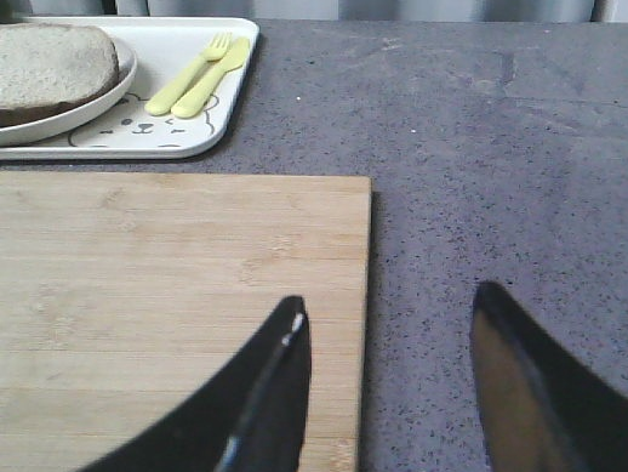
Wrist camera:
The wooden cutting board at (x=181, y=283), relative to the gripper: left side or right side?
left
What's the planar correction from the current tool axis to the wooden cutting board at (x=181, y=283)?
Left by 121 millimeters, down by 110 millimeters
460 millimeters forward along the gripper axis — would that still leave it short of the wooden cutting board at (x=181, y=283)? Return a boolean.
False
